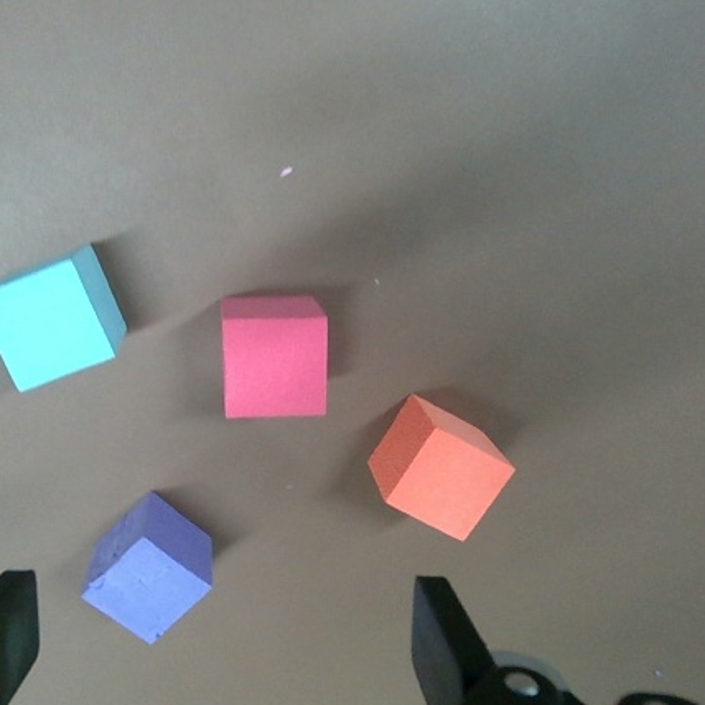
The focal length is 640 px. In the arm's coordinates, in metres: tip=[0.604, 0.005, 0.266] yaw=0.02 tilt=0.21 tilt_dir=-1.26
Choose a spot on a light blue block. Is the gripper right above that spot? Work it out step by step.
Light blue block: pixel (45, 317)
Going straight down, the gripper lands at: (226, 372)
Offset right in the image: about -0.097 m
Offset up in the image: about 0.037 m
Image right, in the arm's axes = (cos(yaw), sin(yaw)) = (cos(0.02), sin(0.02)) = (1.000, 0.020)
Image up, in the arm's axes = (-sin(yaw), cos(yaw)) = (-0.020, 1.000)
Move = offset right * image right + offset up * image up = -0.097 * (1.000, 0.020) + 0.037 * (-0.020, 1.000) = (-0.098, 0.035) m
Target = tip + move = (0.604, 0.005) + (-0.098, 0.035) = (0.506, 0.040) m
Distance to move = sqrt((-0.098)^2 + 0.035^2) = 0.104 m
Lined up (within 0.02 m)? 0.104 >= 0.02, so no
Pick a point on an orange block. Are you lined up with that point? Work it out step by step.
Orange block: pixel (440, 466)
Going straight down, the gripper lands at: (226, 372)
Offset right in the image: about 0.131 m
Offset up in the image: about -0.069 m
Image right, in the arm's axes = (cos(yaw), sin(yaw)) = (cos(0.02), sin(0.02)) = (1.000, 0.020)
Image up, in the arm's axes = (-sin(yaw), cos(yaw)) = (-0.020, 1.000)
Move = offset right * image right + offset up * image up = 0.131 * (1.000, 0.020) + (-0.069) * (-0.020, 1.000) = (0.132, -0.066) m
Target = tip + move = (0.604, 0.005) + (0.132, -0.066) = (0.736, -0.061) m
Distance to move = sqrt(0.132^2 + (-0.066)^2) = 0.148 m
Lined up (within 0.02 m)? 0.148 >= 0.02, so no
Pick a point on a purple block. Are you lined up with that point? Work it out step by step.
Purple block: pixel (149, 567)
Going straight down, the gripper lands at: (226, 372)
Offset right in the image: about -0.055 m
Offset up in the image: about -0.130 m
Image right, in the arm's axes = (cos(yaw), sin(yaw)) = (cos(0.02), sin(0.02)) = (1.000, 0.020)
Image up, in the arm's axes = (-sin(yaw), cos(yaw)) = (-0.020, 1.000)
Move = offset right * image right + offset up * image up = -0.055 * (1.000, 0.020) + (-0.130) * (-0.020, 1.000) = (-0.052, -0.131) m
Target = tip + move = (0.604, 0.005) + (-0.052, -0.131) = (0.552, -0.126) m
Distance to move = sqrt((-0.052)^2 + (-0.131)^2) = 0.141 m
Lined up (within 0.02 m)? 0.141 >= 0.02, so no
